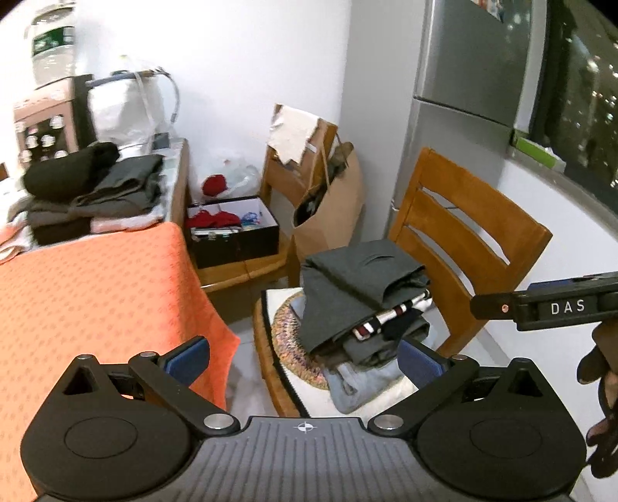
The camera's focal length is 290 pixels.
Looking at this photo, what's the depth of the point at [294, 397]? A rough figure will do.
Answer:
65 centimeters
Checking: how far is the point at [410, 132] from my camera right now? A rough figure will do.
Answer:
80 centimeters
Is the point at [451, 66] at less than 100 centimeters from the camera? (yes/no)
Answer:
yes
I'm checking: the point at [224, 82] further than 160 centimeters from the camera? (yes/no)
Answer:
no
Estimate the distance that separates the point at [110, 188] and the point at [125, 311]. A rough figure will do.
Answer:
25 centimeters
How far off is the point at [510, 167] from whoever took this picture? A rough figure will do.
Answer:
95 centimeters
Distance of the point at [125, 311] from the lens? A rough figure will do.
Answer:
33 centimeters
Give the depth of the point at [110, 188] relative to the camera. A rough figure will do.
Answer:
42 centimeters
